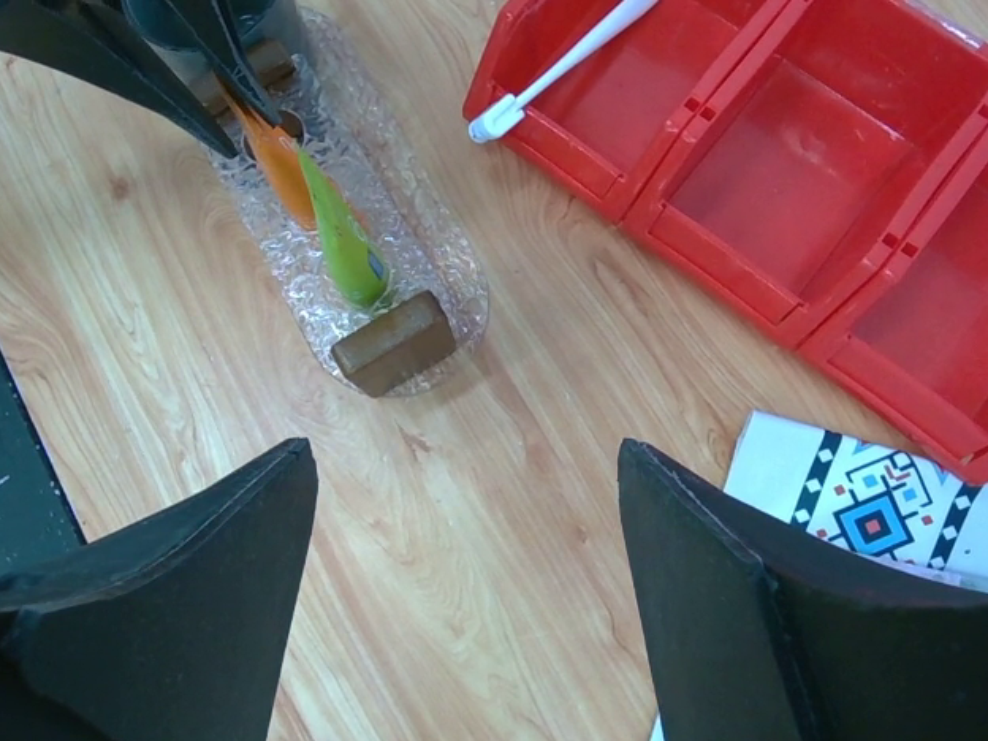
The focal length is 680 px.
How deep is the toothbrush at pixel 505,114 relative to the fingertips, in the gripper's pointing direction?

Approx. 27.9 cm.

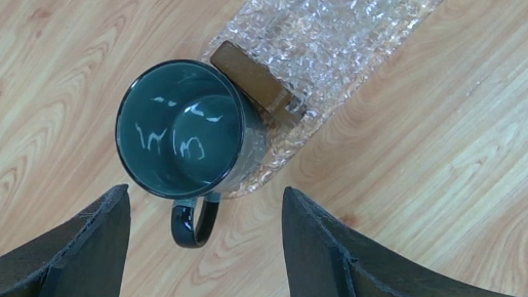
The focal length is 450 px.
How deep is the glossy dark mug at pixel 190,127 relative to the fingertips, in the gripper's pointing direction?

Approx. 16.0 cm.

